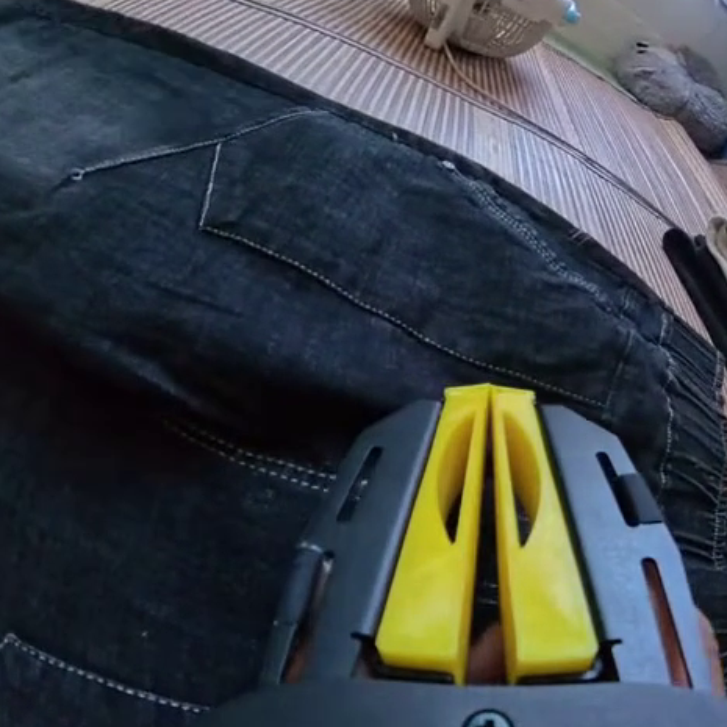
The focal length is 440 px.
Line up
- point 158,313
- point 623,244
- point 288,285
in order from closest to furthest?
point 158,313 < point 288,285 < point 623,244

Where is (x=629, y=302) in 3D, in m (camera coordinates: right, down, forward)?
(0.206, -0.052, 0.298)

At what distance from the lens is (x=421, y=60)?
50.8cm

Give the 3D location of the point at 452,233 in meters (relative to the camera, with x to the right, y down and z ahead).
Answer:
(0.057, -0.088, 0.285)

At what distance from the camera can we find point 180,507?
161 mm

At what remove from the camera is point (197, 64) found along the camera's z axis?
1.019 feet

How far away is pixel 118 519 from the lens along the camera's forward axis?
0.153 metres

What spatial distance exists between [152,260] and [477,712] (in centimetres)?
20.9

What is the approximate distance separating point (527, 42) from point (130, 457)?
0.836m

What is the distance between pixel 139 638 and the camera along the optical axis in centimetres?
13.4

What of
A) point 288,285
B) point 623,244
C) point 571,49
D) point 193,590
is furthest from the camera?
point 571,49

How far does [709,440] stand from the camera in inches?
9.14

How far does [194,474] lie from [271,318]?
0.075m

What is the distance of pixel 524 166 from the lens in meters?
0.412

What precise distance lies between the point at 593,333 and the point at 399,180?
0.560 ft

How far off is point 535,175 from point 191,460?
413mm

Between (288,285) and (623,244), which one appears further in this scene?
(623,244)

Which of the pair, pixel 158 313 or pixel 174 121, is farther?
pixel 174 121

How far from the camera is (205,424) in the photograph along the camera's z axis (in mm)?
175

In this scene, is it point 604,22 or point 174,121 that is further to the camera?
point 604,22

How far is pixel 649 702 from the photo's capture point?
0.118 feet

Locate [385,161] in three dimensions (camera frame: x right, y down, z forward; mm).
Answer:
(10, -147, 305)

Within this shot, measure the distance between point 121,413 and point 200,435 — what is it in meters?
0.036
